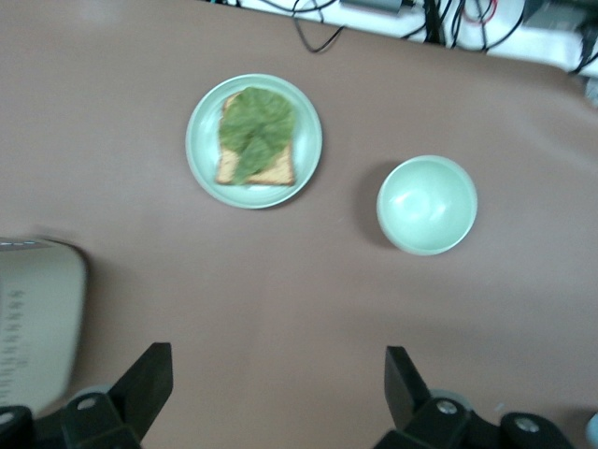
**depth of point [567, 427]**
553 mm.

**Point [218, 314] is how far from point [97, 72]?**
approx 426 mm

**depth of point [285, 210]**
562 mm from the camera.

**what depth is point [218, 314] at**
Looks like 564 mm.

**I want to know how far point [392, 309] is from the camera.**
Around 558 mm.

